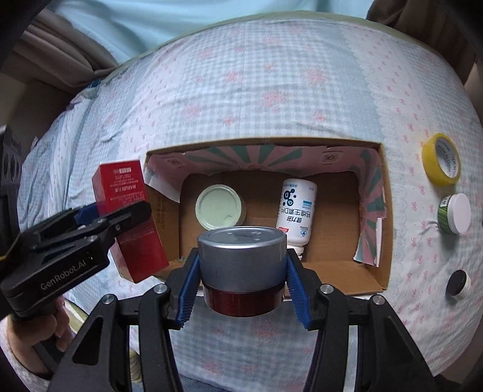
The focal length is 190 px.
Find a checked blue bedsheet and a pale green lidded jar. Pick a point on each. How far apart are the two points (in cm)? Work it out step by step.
Checked blue bedsheet: pixel (272, 90), depth: about 29.8 cm
Pale green lidded jar: pixel (219, 208), depth: about 26.0 cm
Gap across the image: about 23.9 cm
Depth gap = 29.8 - 26.0 = 3.8 cm
Straight-line distance = sqrt(gap across the image^2 + depth gap^2) = sqrt(23.9^2 + 3.8^2) = 24.2 cm
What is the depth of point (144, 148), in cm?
37.2
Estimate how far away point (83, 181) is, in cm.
46.0
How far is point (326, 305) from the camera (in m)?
0.064
